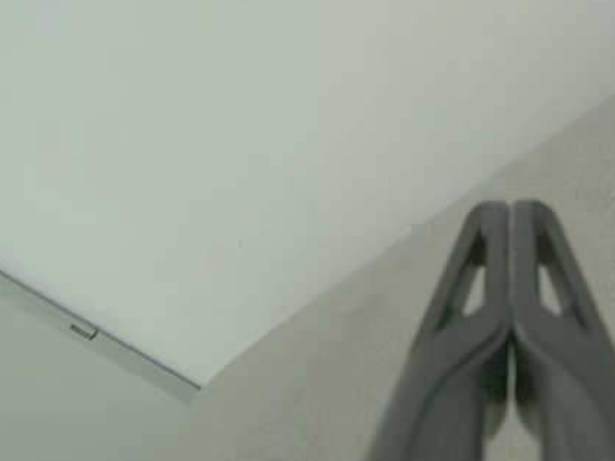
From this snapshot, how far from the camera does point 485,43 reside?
0.672 meters

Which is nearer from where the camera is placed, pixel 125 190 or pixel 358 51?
pixel 358 51

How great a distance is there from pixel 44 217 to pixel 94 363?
280 millimetres

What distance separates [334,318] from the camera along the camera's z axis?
0.627 meters

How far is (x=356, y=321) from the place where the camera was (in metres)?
0.571

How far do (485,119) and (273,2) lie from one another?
0.792ft

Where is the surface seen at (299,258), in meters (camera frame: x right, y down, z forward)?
(-0.007, 0.034, 0.968)

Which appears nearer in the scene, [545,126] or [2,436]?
[545,126]

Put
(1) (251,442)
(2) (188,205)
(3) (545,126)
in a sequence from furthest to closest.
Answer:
(2) (188,205) > (3) (545,126) > (1) (251,442)

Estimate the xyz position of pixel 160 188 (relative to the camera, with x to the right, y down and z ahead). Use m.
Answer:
(-0.175, -0.055, 0.967)

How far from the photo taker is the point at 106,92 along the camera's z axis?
89.1 centimetres

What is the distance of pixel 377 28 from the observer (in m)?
0.705

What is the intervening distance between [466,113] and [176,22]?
313mm

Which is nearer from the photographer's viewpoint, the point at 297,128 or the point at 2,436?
the point at 297,128

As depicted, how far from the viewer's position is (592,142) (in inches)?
17.30

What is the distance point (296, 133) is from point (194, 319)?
0.419m

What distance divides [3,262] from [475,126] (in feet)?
2.523

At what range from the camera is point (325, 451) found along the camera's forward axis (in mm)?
467

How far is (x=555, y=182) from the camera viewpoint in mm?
442

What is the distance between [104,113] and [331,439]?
0.574 metres

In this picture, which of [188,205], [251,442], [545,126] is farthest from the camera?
[188,205]

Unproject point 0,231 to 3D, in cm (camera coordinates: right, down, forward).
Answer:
(-41.4, -0.2, 114.2)

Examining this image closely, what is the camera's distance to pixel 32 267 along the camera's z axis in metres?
1.176
